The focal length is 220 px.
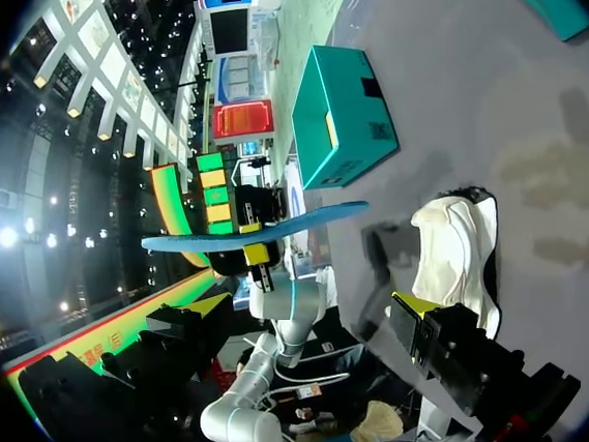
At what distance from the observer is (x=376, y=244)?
576 millimetres

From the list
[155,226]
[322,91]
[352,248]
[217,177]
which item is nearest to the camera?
[322,91]

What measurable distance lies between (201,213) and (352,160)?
7.687 m

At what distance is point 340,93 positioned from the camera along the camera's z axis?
394mm

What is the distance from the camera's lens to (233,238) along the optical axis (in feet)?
0.705

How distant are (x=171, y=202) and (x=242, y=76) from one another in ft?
16.433

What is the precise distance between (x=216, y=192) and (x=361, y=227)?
7538mm

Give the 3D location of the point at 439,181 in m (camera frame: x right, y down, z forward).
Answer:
(0.245, -0.067, 0.311)

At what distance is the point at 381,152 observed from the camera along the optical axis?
17.01 inches

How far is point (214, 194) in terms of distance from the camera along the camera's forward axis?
24.507ft

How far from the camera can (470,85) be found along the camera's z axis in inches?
7.46

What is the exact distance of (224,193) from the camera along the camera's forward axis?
24.738 ft

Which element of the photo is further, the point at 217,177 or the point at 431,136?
the point at 217,177

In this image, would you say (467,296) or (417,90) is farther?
(417,90)

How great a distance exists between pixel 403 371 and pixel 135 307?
6780 mm

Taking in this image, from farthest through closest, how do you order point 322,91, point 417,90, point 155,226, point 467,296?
point 155,226
point 322,91
point 417,90
point 467,296

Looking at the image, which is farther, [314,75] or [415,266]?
[314,75]

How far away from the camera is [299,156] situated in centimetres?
75.2

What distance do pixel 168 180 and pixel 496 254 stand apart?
774.0 cm

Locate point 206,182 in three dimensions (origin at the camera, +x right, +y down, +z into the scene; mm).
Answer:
(-3188, -1363, 7411)

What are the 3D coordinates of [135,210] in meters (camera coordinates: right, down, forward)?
(-4.956, -0.299, 5.495)

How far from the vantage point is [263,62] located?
17.699 ft

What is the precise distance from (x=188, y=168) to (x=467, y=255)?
8646mm
